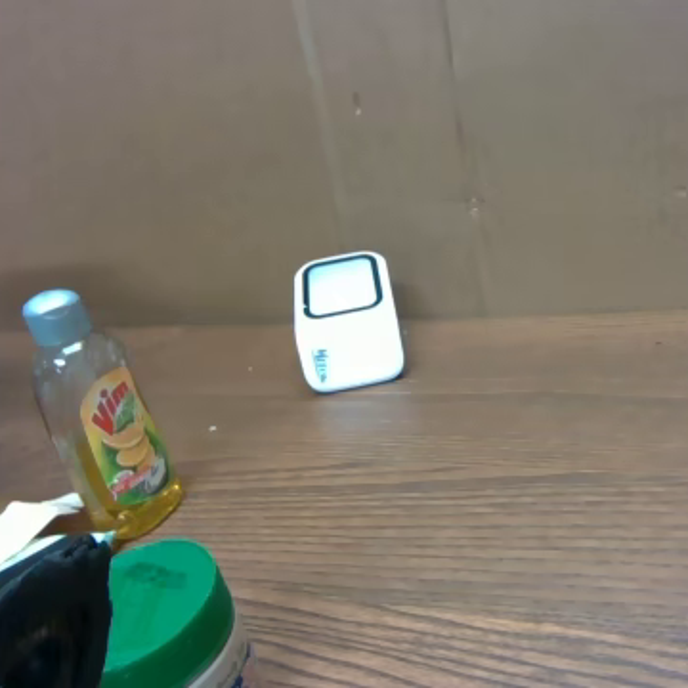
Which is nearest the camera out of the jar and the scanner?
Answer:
jar
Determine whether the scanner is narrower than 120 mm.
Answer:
Yes
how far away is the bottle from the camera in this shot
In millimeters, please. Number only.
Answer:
381
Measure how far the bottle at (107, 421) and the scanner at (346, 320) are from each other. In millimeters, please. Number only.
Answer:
213
